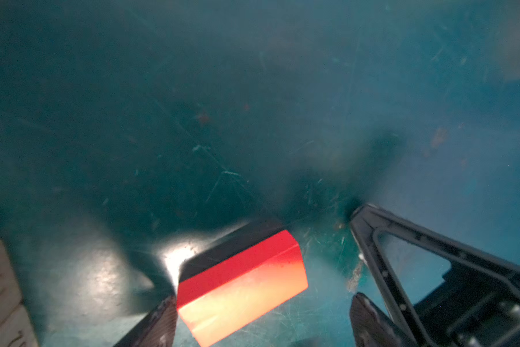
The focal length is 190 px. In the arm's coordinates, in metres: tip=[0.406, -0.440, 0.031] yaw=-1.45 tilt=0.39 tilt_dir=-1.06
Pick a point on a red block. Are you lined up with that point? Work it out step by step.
Red block: at (242, 279)
Spot straight below the gripper: (262, 299)
Offset right in the picture: about -0.008 m
Offset up in the picture: about 0.013 m
Picture right, in the arm's axes = (cos(yaw), sin(yaw)) = (cos(-1.45), sin(-1.45)) = (0.121, -0.993)
Picture up, in the arm's axes = (-sin(yaw), cos(yaw)) = (0.993, 0.121)
Move = offset right * picture right + offset up * picture up = -0.008 * (0.121, -0.993) + 0.013 * (0.993, 0.121) = (0.012, 0.010) m
Goal = tip + move = (0.406, -0.440) + (0.012, 0.010) = (0.418, -0.430) m
Length of the move = sqrt(0.012^2 + 0.010^2) = 0.016 m
Lined up (within 0.02 m)? 0.016 < 0.02, so yes
